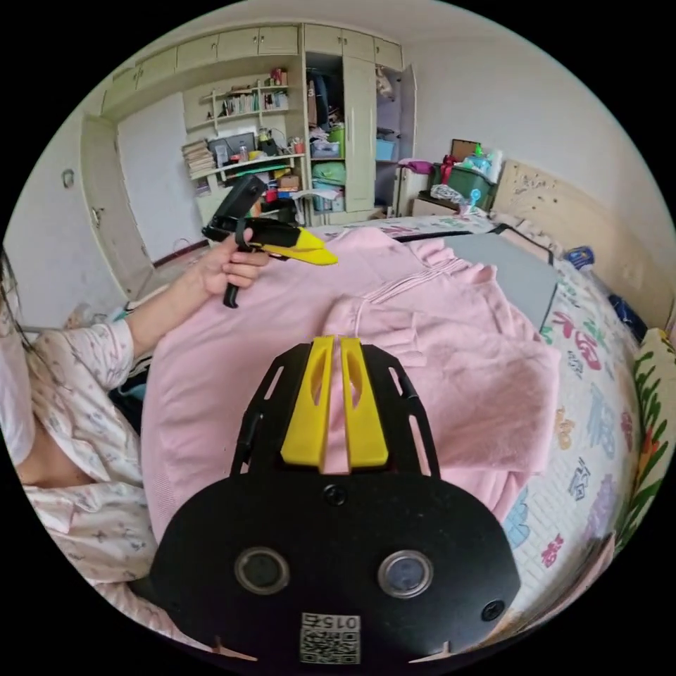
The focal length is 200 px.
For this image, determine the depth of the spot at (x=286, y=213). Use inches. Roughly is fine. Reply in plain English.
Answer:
Measured from the camera, the spot at (x=286, y=213) is 89 inches away.
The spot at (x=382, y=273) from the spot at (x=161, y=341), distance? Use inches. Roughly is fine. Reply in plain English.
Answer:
The distance of the spot at (x=382, y=273) from the spot at (x=161, y=341) is about 21 inches.
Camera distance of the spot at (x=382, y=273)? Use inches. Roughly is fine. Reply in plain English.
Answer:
The camera sees the spot at (x=382, y=273) at a depth of 18 inches.
